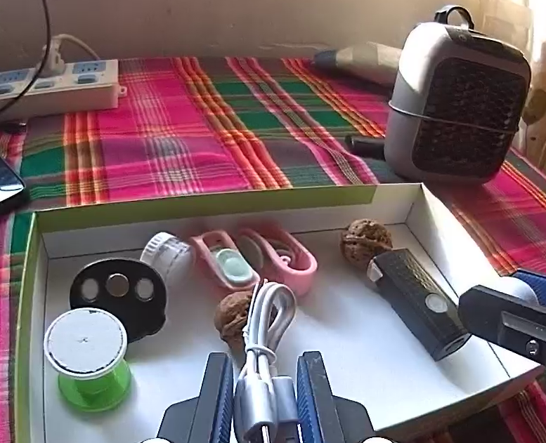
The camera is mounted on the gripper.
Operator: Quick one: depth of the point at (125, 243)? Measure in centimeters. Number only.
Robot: 23.1
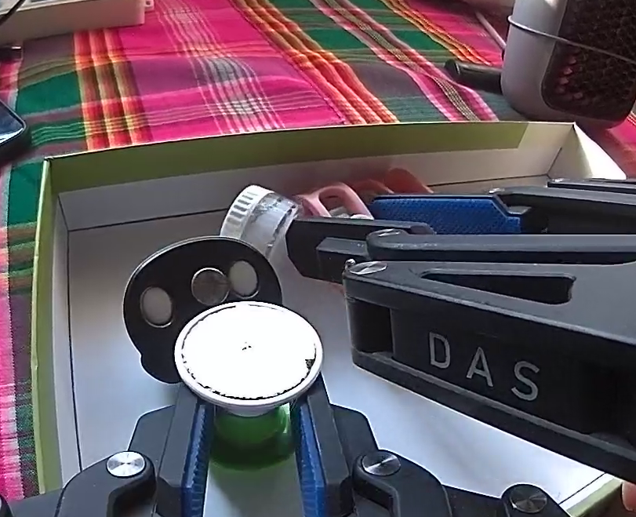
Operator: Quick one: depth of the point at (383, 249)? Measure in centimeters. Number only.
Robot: 10.0
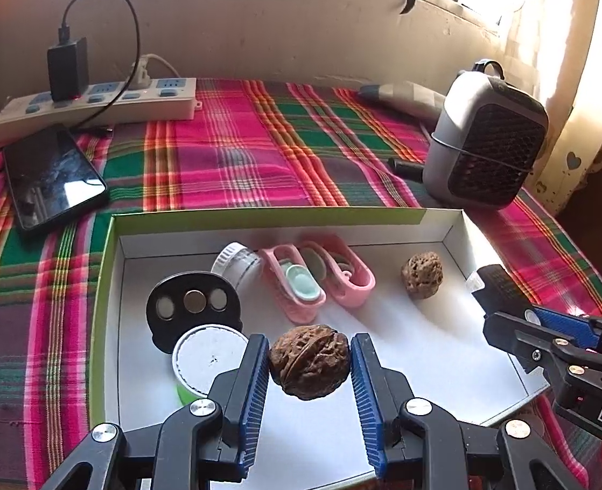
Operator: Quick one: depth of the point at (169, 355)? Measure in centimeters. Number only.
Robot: 14.8
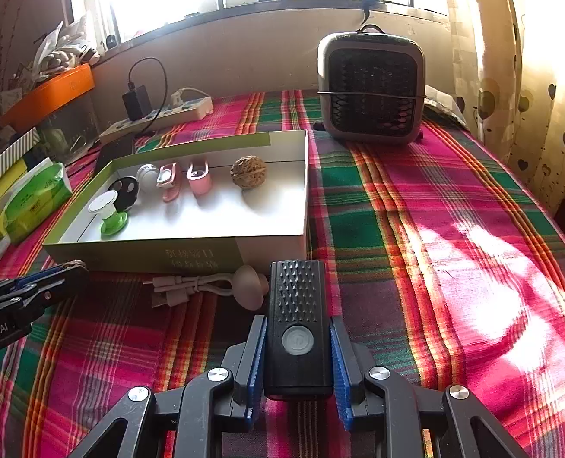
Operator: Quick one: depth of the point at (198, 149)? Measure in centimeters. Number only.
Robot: 26.4
